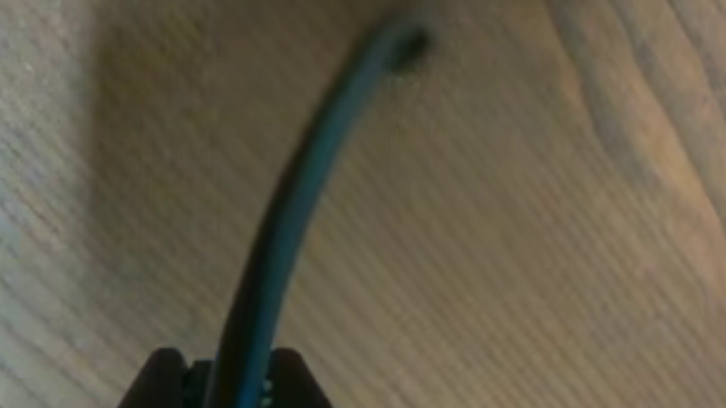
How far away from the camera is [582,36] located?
21.4 cm

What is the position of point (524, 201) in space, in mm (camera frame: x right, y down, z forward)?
(40, -1, 217)

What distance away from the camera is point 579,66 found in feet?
0.708

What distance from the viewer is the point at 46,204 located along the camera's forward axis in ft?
0.549

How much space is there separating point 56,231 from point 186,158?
0.106 ft

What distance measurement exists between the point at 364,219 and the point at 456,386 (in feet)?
0.173

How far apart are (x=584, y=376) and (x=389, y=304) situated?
0.208 ft

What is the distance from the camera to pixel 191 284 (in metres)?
0.185

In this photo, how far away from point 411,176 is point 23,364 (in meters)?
0.099

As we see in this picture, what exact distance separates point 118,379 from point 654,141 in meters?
0.151

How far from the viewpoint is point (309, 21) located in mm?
183

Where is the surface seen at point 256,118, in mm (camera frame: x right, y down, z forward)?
(-24, -19, 183)

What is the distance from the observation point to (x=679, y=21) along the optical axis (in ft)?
0.740

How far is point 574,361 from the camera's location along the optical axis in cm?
23.4

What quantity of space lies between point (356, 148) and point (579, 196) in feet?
0.213

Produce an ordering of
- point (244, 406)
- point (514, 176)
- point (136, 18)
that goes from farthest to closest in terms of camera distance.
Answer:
1. point (514, 176)
2. point (136, 18)
3. point (244, 406)

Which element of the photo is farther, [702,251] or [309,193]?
[702,251]

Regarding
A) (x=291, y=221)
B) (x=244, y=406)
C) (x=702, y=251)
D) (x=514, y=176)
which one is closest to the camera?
(x=244, y=406)

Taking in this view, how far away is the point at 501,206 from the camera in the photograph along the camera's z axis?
0.215m

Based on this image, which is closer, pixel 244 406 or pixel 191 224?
pixel 244 406

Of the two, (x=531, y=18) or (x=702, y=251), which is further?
(x=702, y=251)

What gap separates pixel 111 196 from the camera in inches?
6.80

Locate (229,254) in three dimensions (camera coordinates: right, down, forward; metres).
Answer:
(-0.031, 0.011, 0.187)
